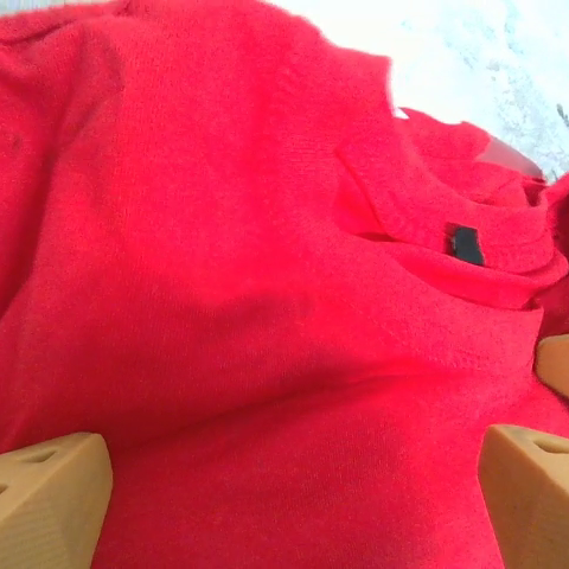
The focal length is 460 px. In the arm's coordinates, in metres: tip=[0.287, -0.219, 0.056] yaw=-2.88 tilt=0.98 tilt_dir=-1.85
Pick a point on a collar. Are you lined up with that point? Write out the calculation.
Collar: at (434, 225)
Where the gripper would land if it went straight down: (258, 449)
Offset right in the picture ≈ 0.061 m
Offset up in the picture ≈ 0.069 m
Picture right, in the arm's axes = (cos(yaw), sin(yaw)) = (cos(-2.88), sin(-2.88)) = (-0.966, -0.259)
Picture up, in the arm's axes = (-sin(yaw), cos(yaw)) = (0.259, -0.966)
Move = offset right × picture right + offset up × picture up = 0.061 × (-0.966, -0.259) + 0.069 × (0.259, -0.966) = (-0.041, -0.082) m
Target = tip + move = (0.287, -0.219) + (-0.041, -0.082) = (0.246, -0.301) m
Length of the move = √((-0.041)² + (-0.082)²) = 0.092 m
Lined up (within 0.02 m)? 0.092 ≥ 0.02, so no
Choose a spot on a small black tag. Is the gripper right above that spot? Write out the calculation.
Small black tag: at (465, 244)
Where the gripper would land if it went straight down: (258, 449)
Offset right in the picture ≈ 0.076 m
Offset up in the picture ≈ 0.066 m
Picture right, in the arm's axes = (cos(yaw), sin(yaw)) = (cos(-2.88), sin(-2.88)) = (-0.966, -0.259)
Picture up, in the arm's axes = (-sin(yaw), cos(yaw)) = (0.259, -0.966)
Move = offset right × picture right + offset up × picture up = 0.076 × (-0.966, -0.259) + 0.066 × (0.259, -0.966) = (-0.056, -0.083) m
Target = tip + move = (0.287, -0.219) + (-0.056, -0.083) = (0.231, -0.302) m
Length of the move = √((-0.056)² + (-0.083)²) = 0.100 m
Lined up (within 0.02 m)? 0.100 ≥ 0.02, so no
